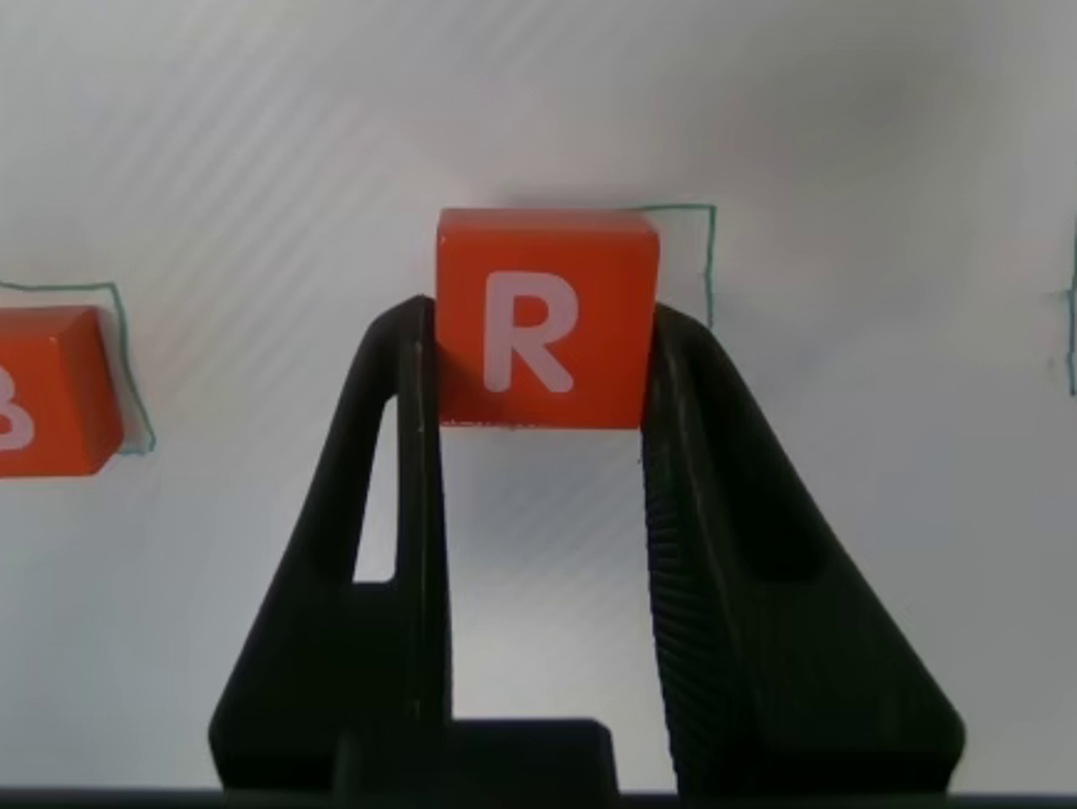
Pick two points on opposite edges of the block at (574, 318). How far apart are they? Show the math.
Physical size ≈ 3.0 cm
Edge pixels: (437, 314), (651, 321)
Size in pixels = √((651 - 437)² + (321 - 314)²) = 214 px
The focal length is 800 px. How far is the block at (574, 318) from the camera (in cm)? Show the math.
Distance from the camera = focal length · physical size / size in pixels = 800 · 3.0 / 214 = 11.2 cm
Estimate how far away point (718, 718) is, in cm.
7.4
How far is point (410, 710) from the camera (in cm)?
6.8
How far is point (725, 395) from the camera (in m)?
0.10
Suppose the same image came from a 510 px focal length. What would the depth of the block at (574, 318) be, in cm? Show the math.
Distance from the camera = focal length · physical size / size in pixels = 510 · 3.0 / 214 = 7.1 cm
